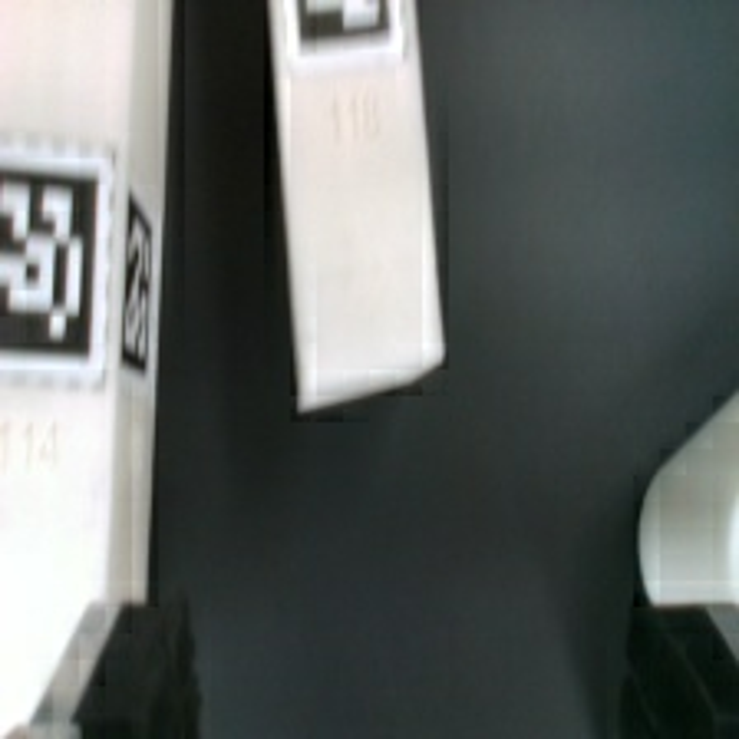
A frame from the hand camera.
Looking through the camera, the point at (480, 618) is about 5.4 in away.
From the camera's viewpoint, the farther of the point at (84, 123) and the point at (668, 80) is the point at (668, 80).
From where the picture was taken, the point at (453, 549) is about 5.4 in away.
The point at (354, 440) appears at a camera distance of 5.4 in.
